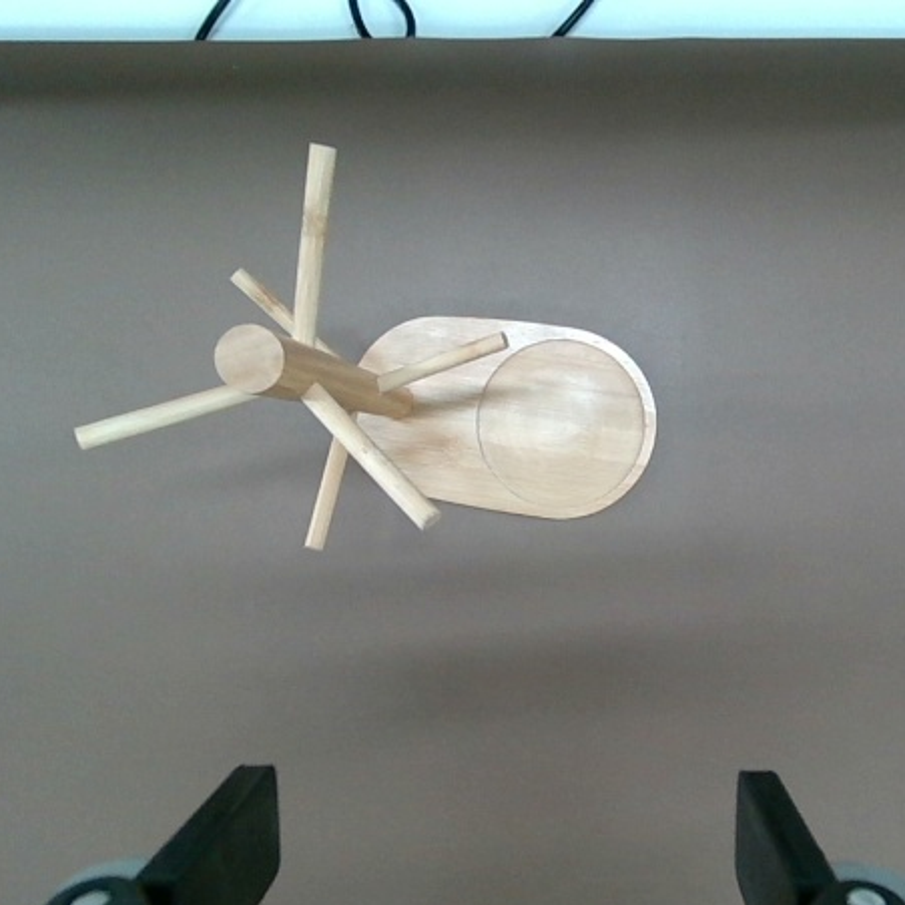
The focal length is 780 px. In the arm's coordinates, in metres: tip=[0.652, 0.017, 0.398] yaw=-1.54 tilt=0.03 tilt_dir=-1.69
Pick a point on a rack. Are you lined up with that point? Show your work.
Rack: at (554, 414)
Going straight down, the gripper lands at: (531, 524)
Gap right in the picture: about 0.018 m
Gap up in the picture: about 0.079 m
Picture right, in the arm's axes = (cos(yaw), sin(yaw)) = (cos(-1.54), sin(-1.54)) = (0.031, -1.000)
Picture up, in the arm's axes = (-sin(yaw), cos(yaw)) = (1.000, 0.031)
Move = gap right * picture right + gap up * picture up = 0.018 * (0.031, -1.000) + 0.079 * (1.000, 0.031) = (0.080, -0.016) m
Target = tip + move = (0.652, 0.017) + (0.080, -0.016) = (0.732, 0.001) m
Length of the move = sqrt(0.080^2 + (-0.016)^2) = 0.082 m
Lined up (within 0.02 m)? 0.082 >= 0.02, so no
